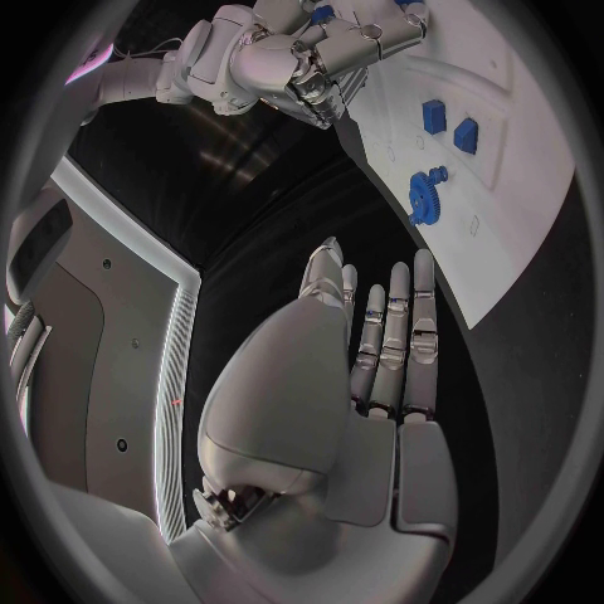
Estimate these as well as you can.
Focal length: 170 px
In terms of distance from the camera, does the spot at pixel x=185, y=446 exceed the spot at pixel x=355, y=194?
Yep.

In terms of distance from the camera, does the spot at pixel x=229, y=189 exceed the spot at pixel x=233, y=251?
Nope.

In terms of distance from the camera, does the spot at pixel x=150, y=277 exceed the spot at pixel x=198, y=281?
Nope.

